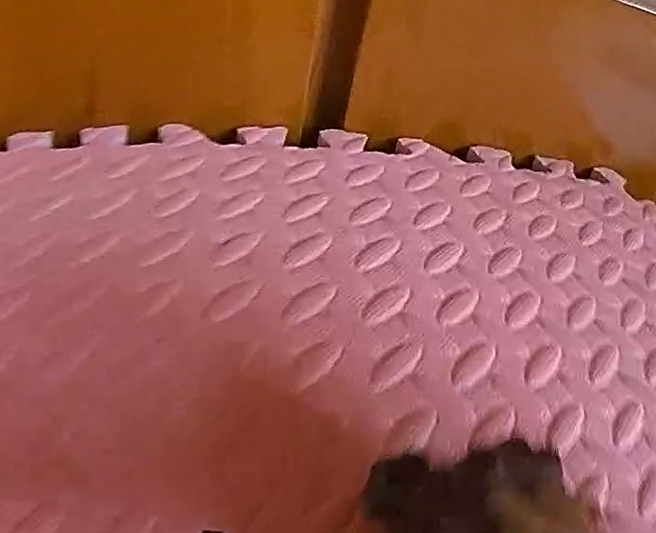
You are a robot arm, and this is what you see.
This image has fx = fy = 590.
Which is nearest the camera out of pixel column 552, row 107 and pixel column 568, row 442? pixel column 568, row 442
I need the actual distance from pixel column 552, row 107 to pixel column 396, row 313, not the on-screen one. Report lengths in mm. 191mm
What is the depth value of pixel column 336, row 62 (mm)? 313mm
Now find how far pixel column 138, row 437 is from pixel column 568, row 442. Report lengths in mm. 155mm
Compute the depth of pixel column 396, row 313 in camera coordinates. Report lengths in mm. 236mm
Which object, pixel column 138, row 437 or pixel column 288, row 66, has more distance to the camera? pixel column 288, row 66
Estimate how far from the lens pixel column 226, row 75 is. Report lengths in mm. 309mm
